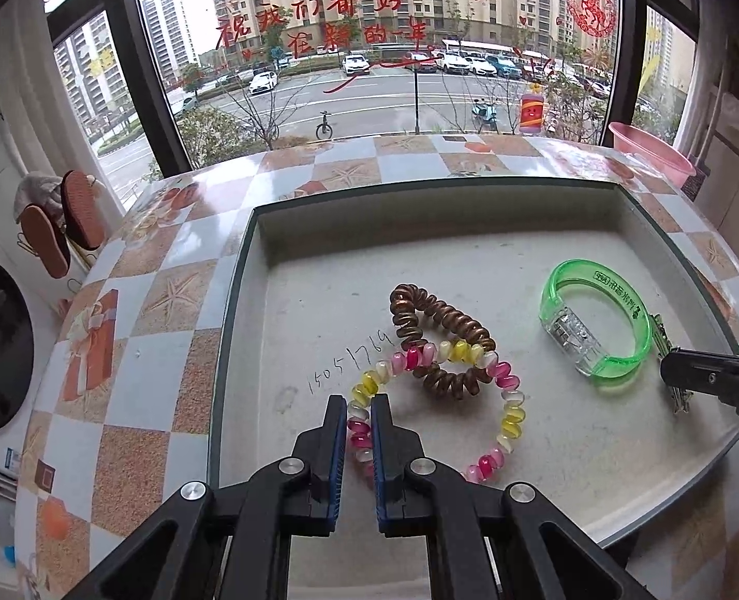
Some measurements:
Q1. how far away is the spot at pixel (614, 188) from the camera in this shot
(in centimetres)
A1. 19.4 centimetres

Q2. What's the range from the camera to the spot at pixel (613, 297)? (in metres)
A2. 0.160 metres

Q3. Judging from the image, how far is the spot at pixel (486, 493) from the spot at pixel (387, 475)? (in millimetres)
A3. 26 millimetres

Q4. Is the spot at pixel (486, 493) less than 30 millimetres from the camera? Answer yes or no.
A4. no

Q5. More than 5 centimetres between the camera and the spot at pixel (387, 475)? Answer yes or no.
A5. yes

